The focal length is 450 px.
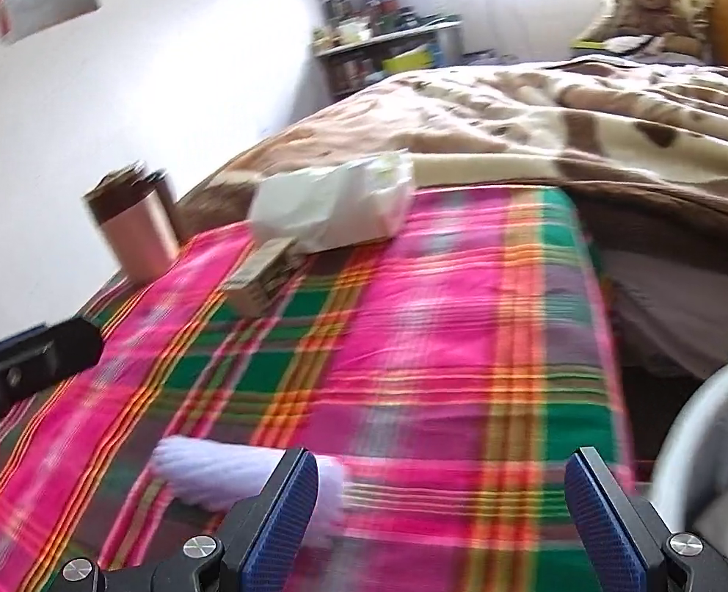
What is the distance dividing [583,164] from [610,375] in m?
0.401

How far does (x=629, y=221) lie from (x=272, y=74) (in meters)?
2.043

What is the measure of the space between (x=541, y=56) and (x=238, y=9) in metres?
1.639

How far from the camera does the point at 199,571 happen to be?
6.9 cm

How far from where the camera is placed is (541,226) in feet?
1.126

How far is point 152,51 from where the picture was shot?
4.579 feet

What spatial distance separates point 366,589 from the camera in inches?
6.06

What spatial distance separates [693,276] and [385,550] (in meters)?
0.416

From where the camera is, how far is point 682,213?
1.193 feet

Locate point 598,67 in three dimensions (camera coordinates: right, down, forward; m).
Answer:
(0.738, -0.789, 1.227)

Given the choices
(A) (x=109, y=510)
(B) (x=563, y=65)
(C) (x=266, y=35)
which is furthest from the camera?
(C) (x=266, y=35)

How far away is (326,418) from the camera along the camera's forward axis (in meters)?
0.241

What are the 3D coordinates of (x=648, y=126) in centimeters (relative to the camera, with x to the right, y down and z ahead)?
(41.7, -27.3, 55.7)

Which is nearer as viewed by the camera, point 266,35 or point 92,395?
point 92,395

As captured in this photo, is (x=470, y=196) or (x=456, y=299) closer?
(x=456, y=299)

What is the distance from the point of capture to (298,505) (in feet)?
0.331

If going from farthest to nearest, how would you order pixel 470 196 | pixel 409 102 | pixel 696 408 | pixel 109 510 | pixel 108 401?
pixel 409 102
pixel 470 196
pixel 108 401
pixel 109 510
pixel 696 408

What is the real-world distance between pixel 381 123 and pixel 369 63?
1.656m

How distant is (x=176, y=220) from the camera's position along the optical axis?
0.484m

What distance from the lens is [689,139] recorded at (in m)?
0.493

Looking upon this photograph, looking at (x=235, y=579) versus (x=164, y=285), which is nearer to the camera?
(x=235, y=579)

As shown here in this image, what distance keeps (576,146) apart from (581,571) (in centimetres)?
68.3

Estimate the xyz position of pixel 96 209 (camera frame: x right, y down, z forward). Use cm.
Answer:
(-31.5, -10.6, 45.7)
